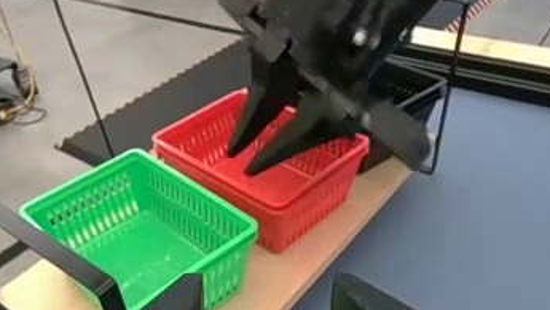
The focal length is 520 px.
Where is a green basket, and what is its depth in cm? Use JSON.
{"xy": [139, 219], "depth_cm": 44.3}
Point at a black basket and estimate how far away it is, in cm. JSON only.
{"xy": [412, 88], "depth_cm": 49.0}
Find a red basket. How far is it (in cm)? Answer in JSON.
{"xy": [298, 192], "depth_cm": 37.4}
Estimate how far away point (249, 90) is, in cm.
35.1
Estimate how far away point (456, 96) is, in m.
0.675
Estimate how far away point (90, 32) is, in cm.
334.9
